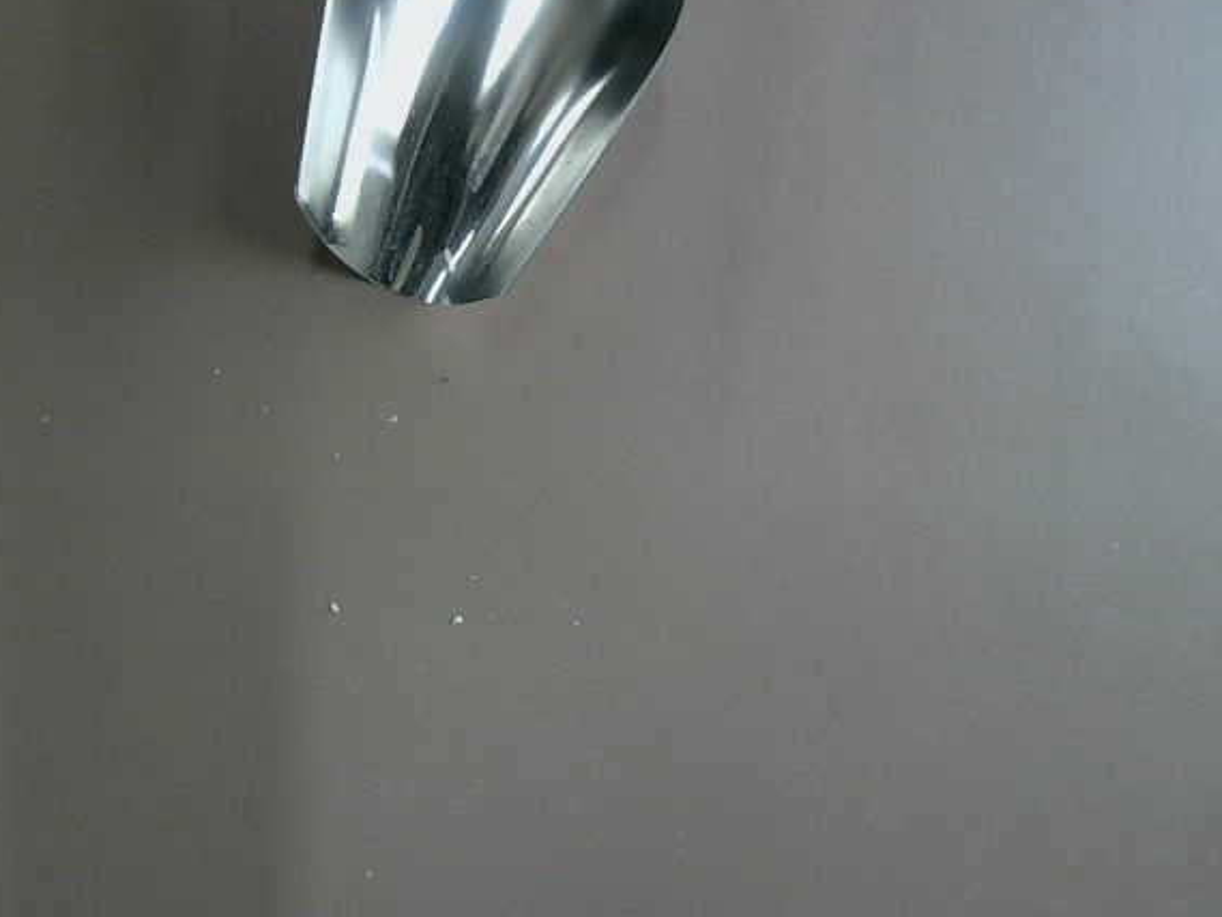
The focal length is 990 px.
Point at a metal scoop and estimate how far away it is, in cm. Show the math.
Position in the image: (495, 80)
Edges: (315, 51), (630, 109)
Size in the image = √((630 - 315)² + (109 - 51)²) = 320 px
Physical size ≈ 9.0 cm
Distance = focal length · physical size / size in the image = 990 · 9.0 / 320 = 27.8 cm
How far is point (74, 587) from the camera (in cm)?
31.1
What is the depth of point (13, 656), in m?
0.311
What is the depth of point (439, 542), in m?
0.318
